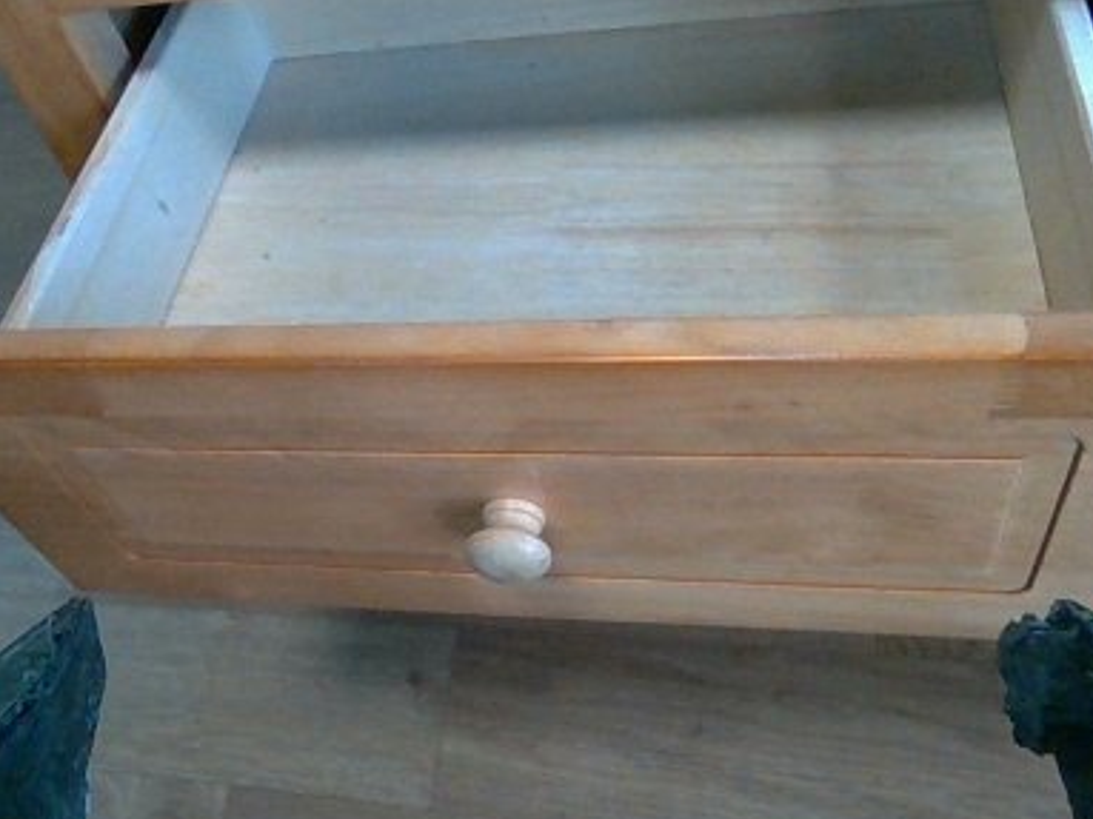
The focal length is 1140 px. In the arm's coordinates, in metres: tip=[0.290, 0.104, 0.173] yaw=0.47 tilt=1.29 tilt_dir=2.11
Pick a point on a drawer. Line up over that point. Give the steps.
Drawer: pixel (740, 266)
Going straight down, the gripper lands: below the image
Error right in the image ≈ 0.050 m
Error up in the image ≈ 0.268 m
Image right, in the arm's axes = (cos(yaw), sin(yaw)) = (cos(0.47), sin(0.47)) = (0.892, 0.453)
Image up, in the arm's axes = (-sin(yaw), cos(yaw)) = (-0.453, 0.892)
Move = error right * image right + error up * image up = 0.050 * (0.892, 0.453) + 0.268 * (-0.453, 0.892) = (-0.077, 0.262) m
Target = tip + move = (0.290, 0.104) + (-0.077, 0.262) = (0.213, 0.366) m
Distance to move = sqrt((-0.077)^2 + 0.262^2) = 0.273 m
Lined up before moving (within 0.02 m)? 0.273 >= 0.02, so no
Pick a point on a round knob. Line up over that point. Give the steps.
Round knob: pixel (503, 552)
Going straight down, the gripper lands: below the image
Error right in the image ≈ -0.036 m
Error up in the image ≈ 0.129 m
Image right, in the arm's axes = (cos(yaw), sin(yaw)) = (cos(0.47), sin(0.47)) = (0.892, 0.453)
Image up, in the arm's axes = (-sin(yaw), cos(yaw)) = (-0.453, 0.892)
Move = error right * image right + error up * image up = -0.036 * (0.892, 0.453) + 0.129 * (-0.453, 0.892) = (-0.091, 0.099) m
Target = tip + move = (0.290, 0.104) + (-0.091, 0.099) = (0.199, 0.203) m
Distance to move = sqrt((-0.091)^2 + 0.099^2) = 0.134 m
Lined up before moving (within 0.02 m)? 0.134 >= 0.02, so no
